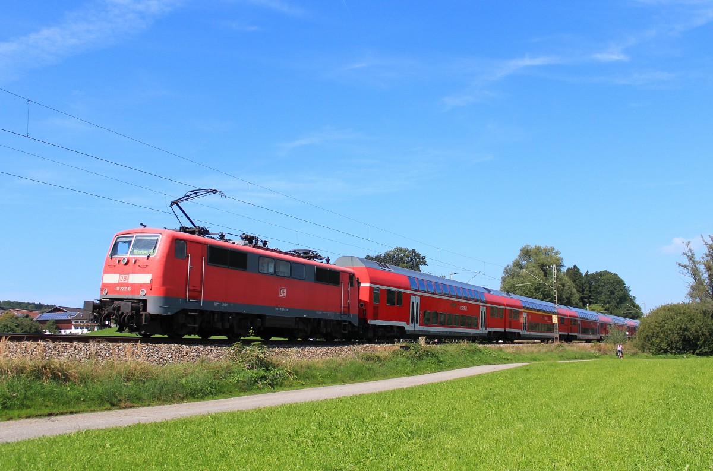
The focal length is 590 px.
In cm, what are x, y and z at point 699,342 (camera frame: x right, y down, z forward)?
(2682, 836, 4594)

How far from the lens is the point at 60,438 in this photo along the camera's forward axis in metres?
9.71

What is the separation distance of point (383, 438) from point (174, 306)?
503 inches

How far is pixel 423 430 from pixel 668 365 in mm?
25219

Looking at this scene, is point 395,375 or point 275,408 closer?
point 275,408

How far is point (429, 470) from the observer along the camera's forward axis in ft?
25.7

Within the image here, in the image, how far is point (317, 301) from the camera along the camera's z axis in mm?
28781

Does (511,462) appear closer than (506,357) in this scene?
Yes

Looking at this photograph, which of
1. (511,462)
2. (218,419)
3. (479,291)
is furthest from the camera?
(479,291)

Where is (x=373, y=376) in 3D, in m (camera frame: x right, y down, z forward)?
(0.70, 5.83, 24.25)

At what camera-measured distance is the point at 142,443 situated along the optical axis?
9.20 metres

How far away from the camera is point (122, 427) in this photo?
35.6ft

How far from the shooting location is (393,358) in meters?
27.6

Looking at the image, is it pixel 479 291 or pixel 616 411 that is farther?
pixel 479 291

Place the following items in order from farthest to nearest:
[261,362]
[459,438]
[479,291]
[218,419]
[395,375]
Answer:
[479,291], [395,375], [261,362], [218,419], [459,438]

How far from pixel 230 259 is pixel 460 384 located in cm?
1020

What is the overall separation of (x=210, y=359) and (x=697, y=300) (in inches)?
2066

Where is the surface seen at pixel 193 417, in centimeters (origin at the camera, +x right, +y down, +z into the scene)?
(-337, 377, 1216)

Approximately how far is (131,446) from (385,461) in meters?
3.92

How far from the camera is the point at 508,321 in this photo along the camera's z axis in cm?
5241

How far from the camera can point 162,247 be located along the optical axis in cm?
2078

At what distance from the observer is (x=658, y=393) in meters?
16.3

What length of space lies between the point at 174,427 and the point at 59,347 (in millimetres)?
6860
